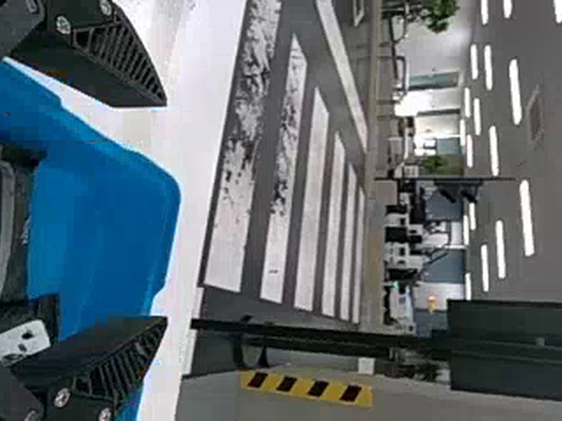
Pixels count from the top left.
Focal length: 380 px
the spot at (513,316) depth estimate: 1.37m
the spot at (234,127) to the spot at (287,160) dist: 0.91m
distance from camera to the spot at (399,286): 8.93m
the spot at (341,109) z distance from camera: 5.06m
